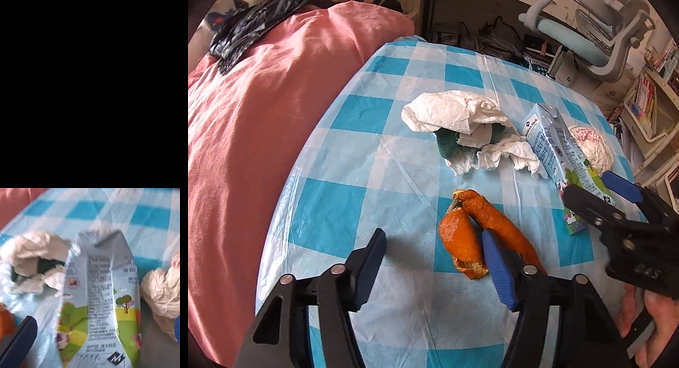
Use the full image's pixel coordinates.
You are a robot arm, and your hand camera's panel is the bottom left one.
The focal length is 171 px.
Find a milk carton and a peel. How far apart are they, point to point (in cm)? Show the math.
Milk carton: at (102, 306), depth ≈ 12.3 cm
Peel: at (3, 320), depth ≈ 14.1 cm
Offset in the image plane ≈ 10.2 cm
Depth offset = 14.1 - 12.3 = 1.8 cm
Straight-line distance = sqrt(offset in the image plane^2 + depth offset^2) = sqrt(10.2^2 + 1.8^2) = 10.4 cm
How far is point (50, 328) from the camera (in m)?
0.15
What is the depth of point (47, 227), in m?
0.26
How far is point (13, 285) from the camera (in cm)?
19.1
